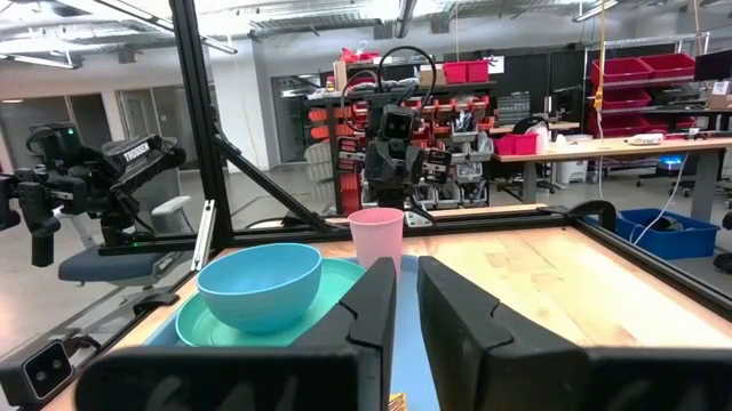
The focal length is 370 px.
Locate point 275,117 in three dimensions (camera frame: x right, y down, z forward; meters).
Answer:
(-1.305, -1.273, 5.195)

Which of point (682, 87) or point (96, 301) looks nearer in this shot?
point (96, 301)

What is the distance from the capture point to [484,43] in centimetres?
479.3

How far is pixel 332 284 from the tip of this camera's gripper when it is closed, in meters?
0.438

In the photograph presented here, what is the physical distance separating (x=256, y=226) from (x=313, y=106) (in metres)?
1.899

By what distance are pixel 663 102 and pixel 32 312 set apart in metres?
5.486

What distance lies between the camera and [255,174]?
0.743 m

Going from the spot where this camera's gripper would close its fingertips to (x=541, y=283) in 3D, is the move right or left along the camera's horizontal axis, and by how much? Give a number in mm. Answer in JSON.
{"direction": "right", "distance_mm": 231}

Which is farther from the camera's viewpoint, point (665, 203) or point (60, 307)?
point (665, 203)

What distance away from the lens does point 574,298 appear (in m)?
0.469

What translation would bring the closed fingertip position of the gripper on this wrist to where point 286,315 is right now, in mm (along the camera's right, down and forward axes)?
(-103, 104, 308)

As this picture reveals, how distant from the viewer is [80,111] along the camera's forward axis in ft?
15.916

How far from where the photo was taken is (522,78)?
4241 mm

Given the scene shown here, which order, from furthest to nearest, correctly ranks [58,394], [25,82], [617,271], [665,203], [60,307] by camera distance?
1. [25,82]
2. [665,203]
3. [60,307]
4. [617,271]
5. [58,394]

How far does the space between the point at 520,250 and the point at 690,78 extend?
4353mm

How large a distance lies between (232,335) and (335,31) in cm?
524.3

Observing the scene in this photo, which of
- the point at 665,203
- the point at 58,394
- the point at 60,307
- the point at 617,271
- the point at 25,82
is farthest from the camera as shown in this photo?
the point at 25,82

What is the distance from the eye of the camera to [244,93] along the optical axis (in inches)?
199.80

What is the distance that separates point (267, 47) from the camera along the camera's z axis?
503.3cm

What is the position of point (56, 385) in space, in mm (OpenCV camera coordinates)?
(-310, 177, 365)

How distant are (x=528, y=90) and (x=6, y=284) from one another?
5.112m

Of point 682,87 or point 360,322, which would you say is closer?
point 360,322

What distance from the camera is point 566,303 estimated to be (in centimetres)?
45.9

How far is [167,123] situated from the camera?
4924mm

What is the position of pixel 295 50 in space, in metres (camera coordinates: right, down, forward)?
(-0.989, -2.146, 5.043)

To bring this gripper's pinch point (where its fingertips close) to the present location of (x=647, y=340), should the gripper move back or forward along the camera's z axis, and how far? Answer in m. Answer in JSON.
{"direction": "forward", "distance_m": 0.267}

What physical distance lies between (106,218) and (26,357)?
1.616 ft
